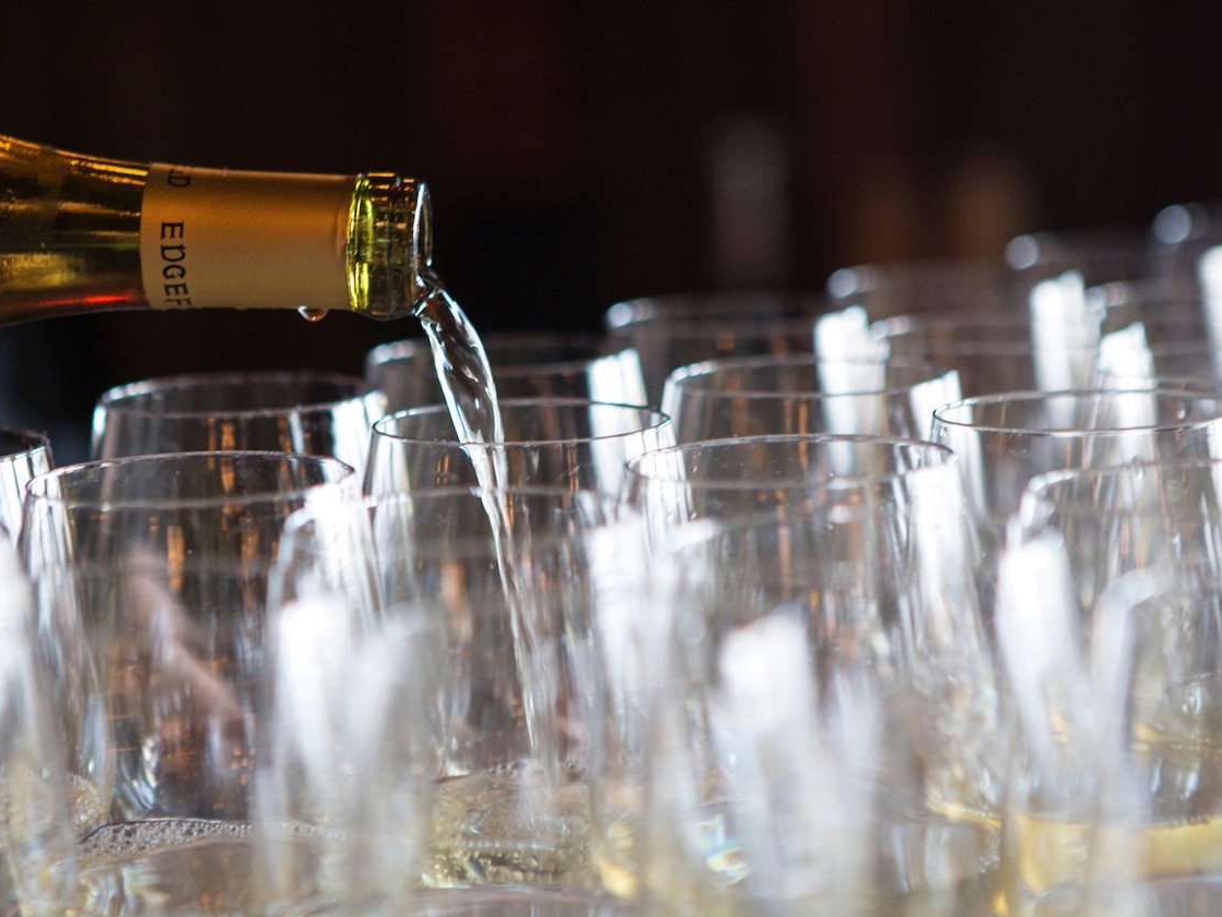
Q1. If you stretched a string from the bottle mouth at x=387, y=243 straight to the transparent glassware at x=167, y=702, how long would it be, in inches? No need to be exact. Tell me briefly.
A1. Around 6 in.

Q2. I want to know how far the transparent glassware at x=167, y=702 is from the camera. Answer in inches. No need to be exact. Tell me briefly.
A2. Estimated at 22 in.

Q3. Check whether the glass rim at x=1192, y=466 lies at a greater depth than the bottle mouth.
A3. No.

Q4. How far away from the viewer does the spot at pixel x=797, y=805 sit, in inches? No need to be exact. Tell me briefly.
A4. Approximately 19 in.

